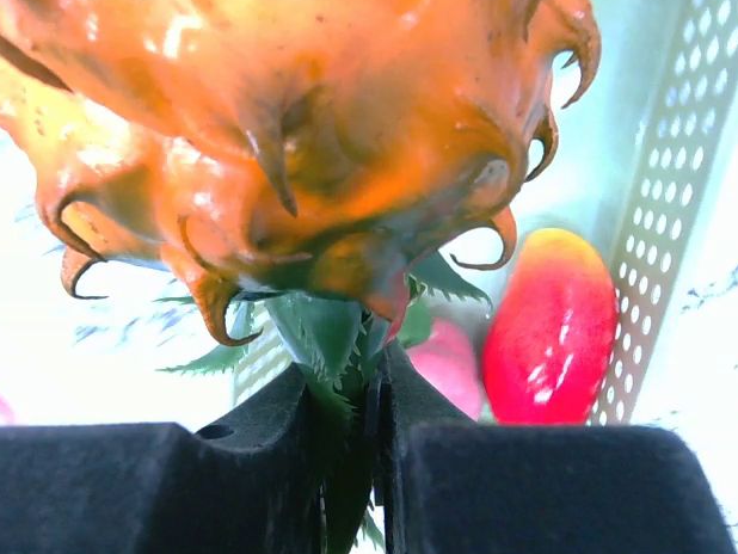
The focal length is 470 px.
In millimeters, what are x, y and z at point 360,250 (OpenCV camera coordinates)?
(-1, -4, 79)

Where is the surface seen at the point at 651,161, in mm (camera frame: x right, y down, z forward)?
(157, -64, 257)

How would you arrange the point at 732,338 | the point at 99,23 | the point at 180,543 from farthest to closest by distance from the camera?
1. the point at 732,338
2. the point at 99,23
3. the point at 180,543

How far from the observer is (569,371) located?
0.235 meters

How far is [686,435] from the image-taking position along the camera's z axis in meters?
0.288

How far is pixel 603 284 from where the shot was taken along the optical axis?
0.790 ft

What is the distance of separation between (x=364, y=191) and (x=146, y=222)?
34 mm

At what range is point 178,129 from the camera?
67 millimetres

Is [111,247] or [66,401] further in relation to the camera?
[66,401]

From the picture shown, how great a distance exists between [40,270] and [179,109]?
16.06 inches

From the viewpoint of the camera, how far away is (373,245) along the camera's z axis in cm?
7.9

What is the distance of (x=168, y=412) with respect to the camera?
1.272 ft

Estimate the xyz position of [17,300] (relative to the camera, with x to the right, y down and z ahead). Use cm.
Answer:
(-30.2, 2.0, 40.3)

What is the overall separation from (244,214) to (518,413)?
21.8cm

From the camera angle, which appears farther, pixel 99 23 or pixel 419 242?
pixel 419 242

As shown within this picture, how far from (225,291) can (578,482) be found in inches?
2.52

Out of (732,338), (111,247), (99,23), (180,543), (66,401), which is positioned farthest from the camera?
(66,401)

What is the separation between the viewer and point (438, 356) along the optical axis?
26.5cm

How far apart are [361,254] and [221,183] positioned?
25mm

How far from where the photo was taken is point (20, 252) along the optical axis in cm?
39.0

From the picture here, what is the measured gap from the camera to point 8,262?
0.396 m

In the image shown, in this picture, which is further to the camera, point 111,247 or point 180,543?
point 111,247

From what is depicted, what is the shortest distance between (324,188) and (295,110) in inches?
0.49
